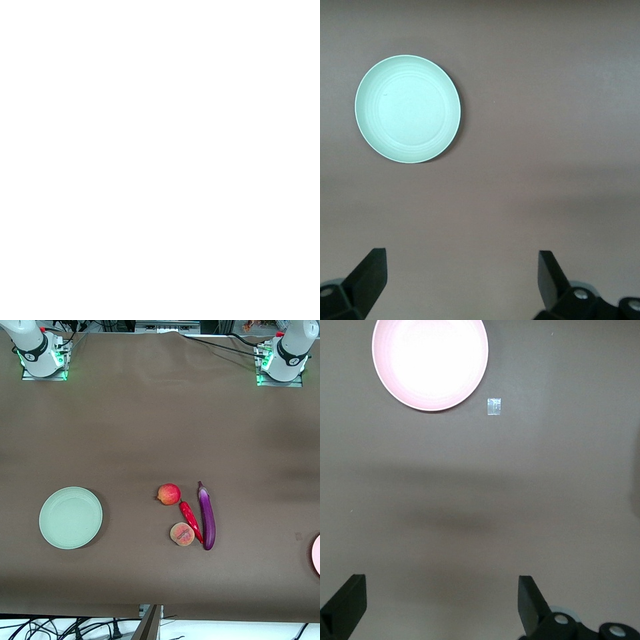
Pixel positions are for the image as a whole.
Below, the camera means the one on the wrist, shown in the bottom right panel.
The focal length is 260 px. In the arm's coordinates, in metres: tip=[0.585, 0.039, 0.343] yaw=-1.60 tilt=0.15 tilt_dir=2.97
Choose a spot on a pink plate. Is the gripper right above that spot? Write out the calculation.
Pink plate: pixel (430, 361)
Spot straight below the gripper: (457, 472)
Gap right in the picture ≈ -0.045 m
Gap up in the picture ≈ 0.203 m
Picture right, in the arm's axes = (cos(yaw), sin(yaw)) = (cos(-1.60), sin(-1.60)) = (-0.029, -1.000)
Picture up, in the arm's axes = (-sin(yaw), cos(yaw)) = (1.000, -0.029)
Move = gap right * picture right + gap up * picture up = -0.045 * (-0.029, -1.000) + 0.203 * (1.000, -0.029) = (0.204, 0.039) m
Goal = tip + move = (0.585, 0.039) + (0.204, 0.039) = (0.789, 0.078) m
Length of the move = sqrt(0.204^2 + 0.039^2) = 0.208 m
Lined up (within 0.02 m)? 0.208 >= 0.02, so no
